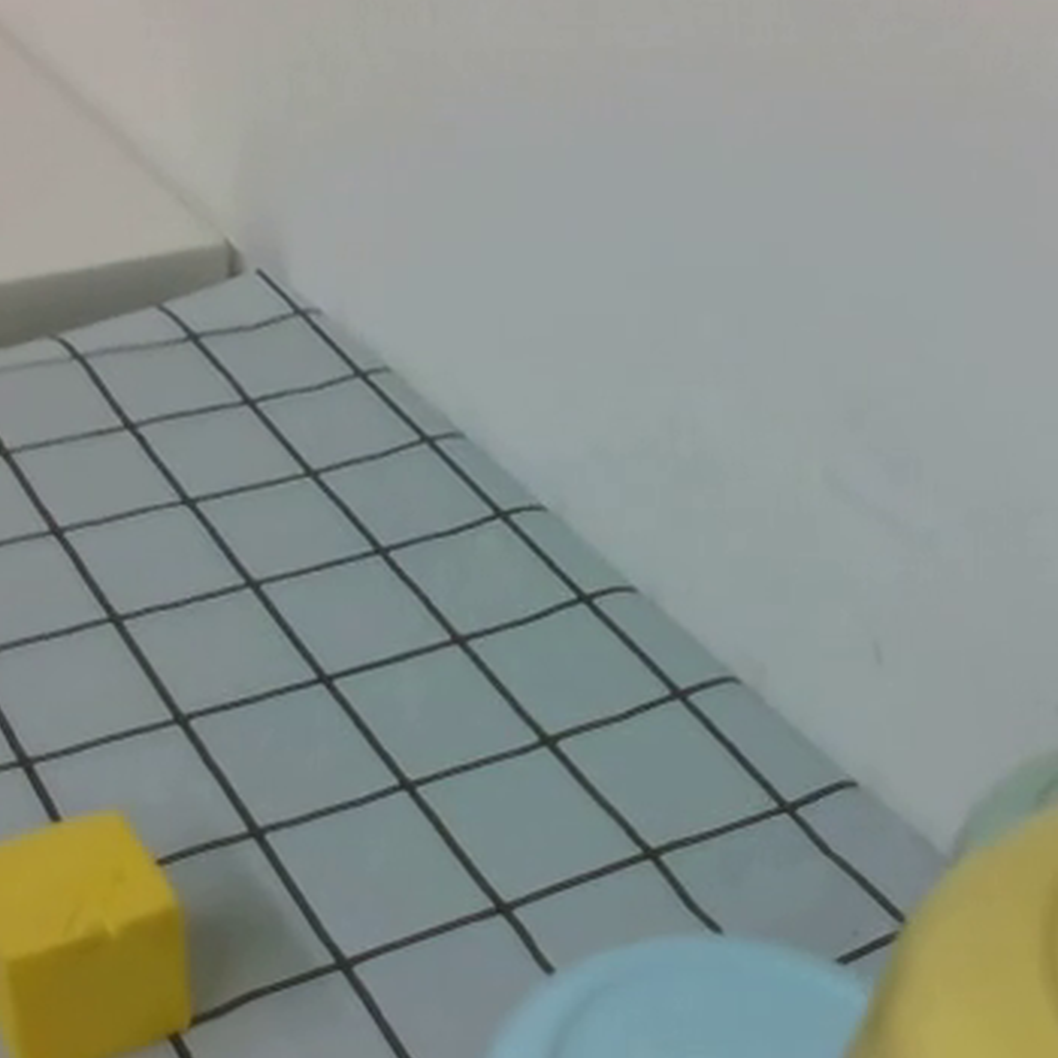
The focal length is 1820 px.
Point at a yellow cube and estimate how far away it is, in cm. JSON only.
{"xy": [77, 935], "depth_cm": 36.4}
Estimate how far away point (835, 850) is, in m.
0.450
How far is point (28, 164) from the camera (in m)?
0.788
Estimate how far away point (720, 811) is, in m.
0.461
